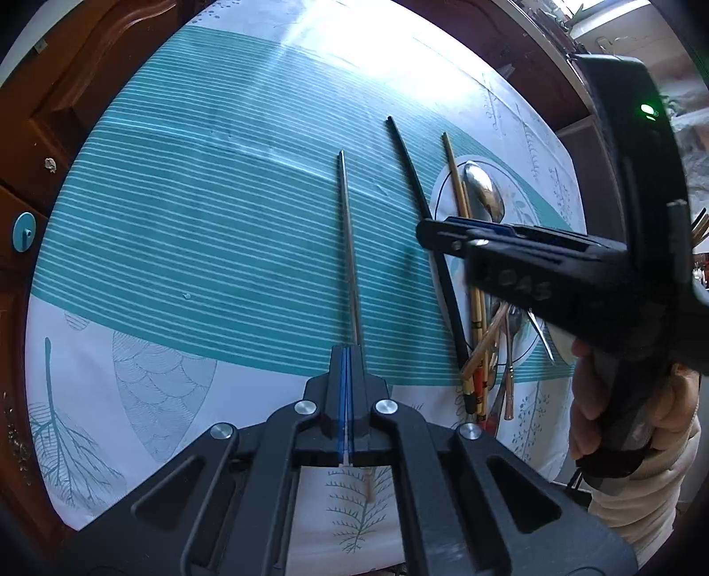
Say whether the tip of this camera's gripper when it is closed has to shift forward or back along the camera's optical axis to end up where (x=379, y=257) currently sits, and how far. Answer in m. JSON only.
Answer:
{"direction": "forward", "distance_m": 0.043}

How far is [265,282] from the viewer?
0.473 ft

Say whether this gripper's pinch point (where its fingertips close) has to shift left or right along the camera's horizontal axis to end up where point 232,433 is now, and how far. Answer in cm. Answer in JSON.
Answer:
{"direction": "left", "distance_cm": 3.3}

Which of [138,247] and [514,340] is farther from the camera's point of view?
[514,340]

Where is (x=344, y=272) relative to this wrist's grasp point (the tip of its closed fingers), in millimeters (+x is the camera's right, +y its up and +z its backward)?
(-2, 39, -33)

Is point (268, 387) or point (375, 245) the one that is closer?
point (268, 387)

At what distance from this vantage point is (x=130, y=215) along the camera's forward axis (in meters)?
0.12

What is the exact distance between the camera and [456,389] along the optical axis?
0.616 ft

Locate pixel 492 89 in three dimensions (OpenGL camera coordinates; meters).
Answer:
(0.214, 0.283, -0.289)

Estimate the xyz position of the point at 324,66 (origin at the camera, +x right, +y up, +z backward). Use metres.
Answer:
(-0.020, 0.179, -0.177)

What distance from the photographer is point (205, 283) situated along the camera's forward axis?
0.13 m

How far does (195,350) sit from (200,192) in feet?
0.29

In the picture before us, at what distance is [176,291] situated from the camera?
0.12 meters

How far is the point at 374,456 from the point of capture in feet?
0.21

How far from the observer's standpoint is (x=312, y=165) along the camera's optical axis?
16.3 centimetres

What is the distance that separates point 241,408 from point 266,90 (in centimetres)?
20.9

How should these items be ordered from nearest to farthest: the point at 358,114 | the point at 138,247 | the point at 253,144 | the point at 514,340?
the point at 138,247 → the point at 253,144 → the point at 358,114 → the point at 514,340

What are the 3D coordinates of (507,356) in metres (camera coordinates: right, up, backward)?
(0.144, -0.070, -0.209)

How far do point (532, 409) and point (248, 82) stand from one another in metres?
0.42

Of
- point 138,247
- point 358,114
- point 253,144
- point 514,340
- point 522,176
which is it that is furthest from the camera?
point 522,176

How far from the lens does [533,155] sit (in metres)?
0.30

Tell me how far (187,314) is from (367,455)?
113mm

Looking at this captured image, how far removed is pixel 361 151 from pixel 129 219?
0.16 meters

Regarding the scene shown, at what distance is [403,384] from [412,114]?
0.22 metres

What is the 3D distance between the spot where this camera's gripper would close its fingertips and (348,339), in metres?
0.03

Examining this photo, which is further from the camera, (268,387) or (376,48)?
(376,48)

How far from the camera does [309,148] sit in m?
0.16
